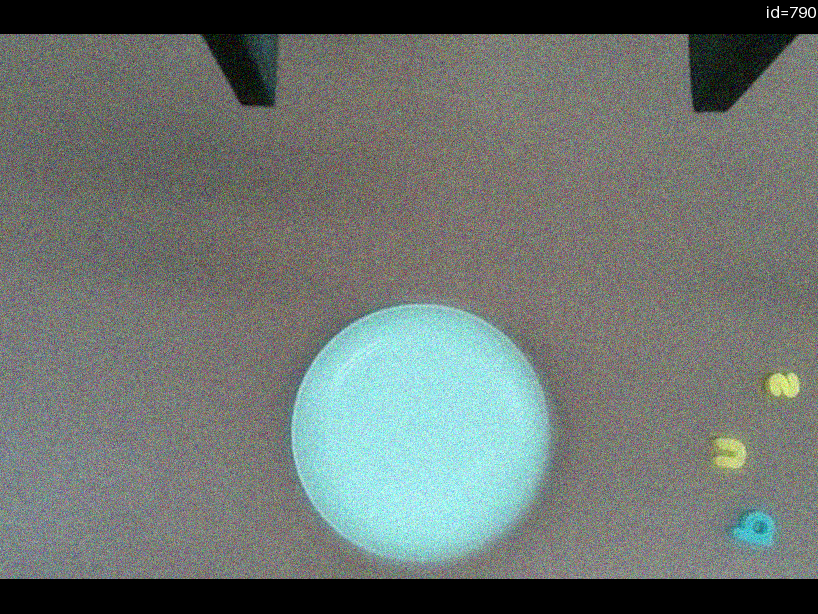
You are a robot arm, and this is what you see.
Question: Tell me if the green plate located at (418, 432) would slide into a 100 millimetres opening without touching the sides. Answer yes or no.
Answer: no

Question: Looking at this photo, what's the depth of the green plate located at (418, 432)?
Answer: approx. 565 millimetres

